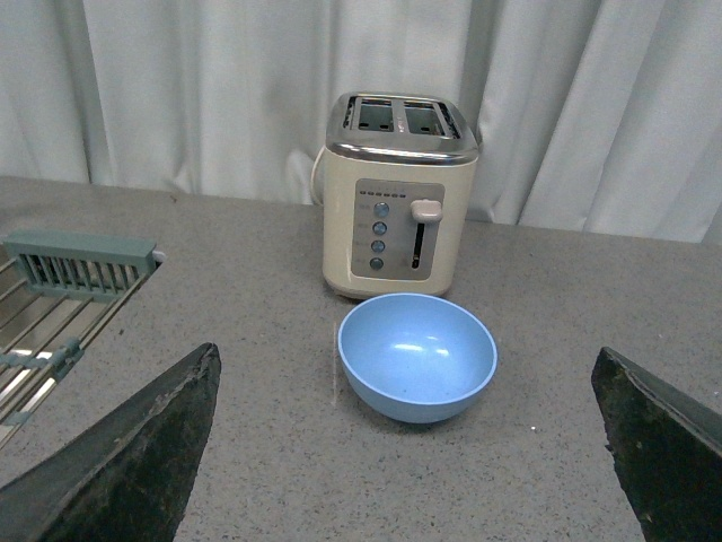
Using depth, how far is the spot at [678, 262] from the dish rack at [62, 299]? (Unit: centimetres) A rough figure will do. Around 86 centimetres.
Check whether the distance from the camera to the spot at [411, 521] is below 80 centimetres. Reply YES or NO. YES.
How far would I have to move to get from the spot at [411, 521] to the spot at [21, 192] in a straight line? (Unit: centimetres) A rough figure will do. Around 78 centimetres.
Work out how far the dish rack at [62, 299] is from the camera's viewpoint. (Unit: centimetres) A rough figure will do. Around 60 centimetres.
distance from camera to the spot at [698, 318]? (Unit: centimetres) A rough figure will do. Around 53 centimetres.
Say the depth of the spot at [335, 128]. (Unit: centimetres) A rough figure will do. Around 44 centimetres.
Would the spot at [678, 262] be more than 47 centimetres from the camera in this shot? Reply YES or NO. YES.
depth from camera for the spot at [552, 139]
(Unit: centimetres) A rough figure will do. Around 61 centimetres.
